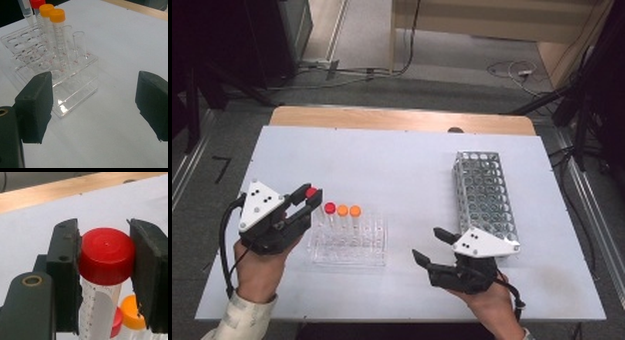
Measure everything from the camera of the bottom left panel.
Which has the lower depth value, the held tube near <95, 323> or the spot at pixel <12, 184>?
the held tube near <95, 323>

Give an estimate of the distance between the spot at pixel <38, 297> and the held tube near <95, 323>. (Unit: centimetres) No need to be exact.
6cm

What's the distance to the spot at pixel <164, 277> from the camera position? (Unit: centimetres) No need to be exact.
8cm

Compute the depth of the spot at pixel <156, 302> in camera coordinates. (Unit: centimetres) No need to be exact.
8cm

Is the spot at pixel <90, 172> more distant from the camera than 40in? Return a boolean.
true

